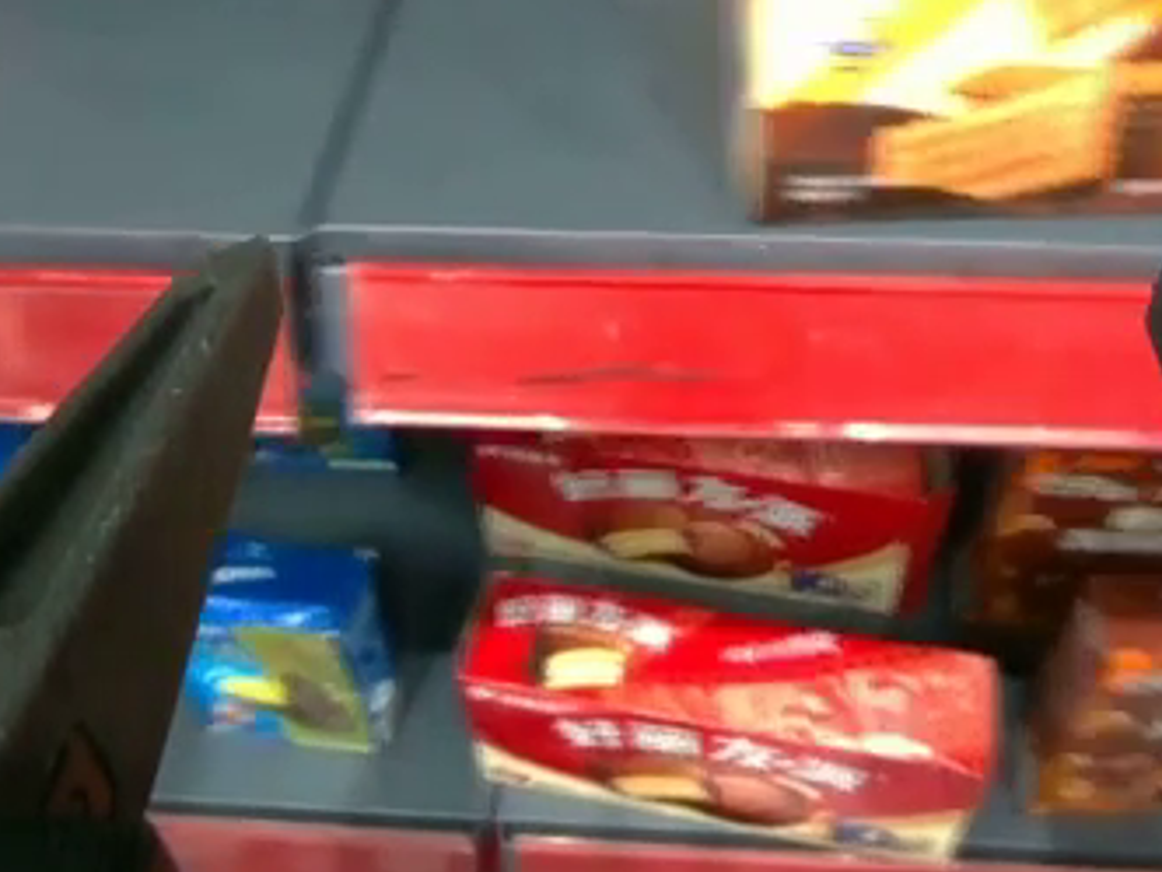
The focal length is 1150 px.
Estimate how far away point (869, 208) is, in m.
0.28
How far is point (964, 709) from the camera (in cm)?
51.9
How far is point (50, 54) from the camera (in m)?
0.33
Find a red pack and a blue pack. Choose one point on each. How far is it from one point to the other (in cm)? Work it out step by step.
Red pack: at (799, 733), depth: about 51.3 cm
Blue pack: at (292, 674), depth: about 56.7 cm
Offset in the image plane: about 24.4 cm
Depth offset = 56.7 - 51.3 = 5.4 cm
Distance = sqrt(offset in the image plane^2 + depth offset^2) = sqrt(24.4^2 + 5.4^2) = 25.0 cm
